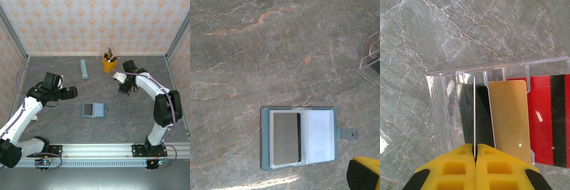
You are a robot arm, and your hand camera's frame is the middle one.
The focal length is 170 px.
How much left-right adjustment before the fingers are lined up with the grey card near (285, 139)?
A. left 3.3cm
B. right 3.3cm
B
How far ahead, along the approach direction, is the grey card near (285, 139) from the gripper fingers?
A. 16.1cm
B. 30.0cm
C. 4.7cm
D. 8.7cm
A
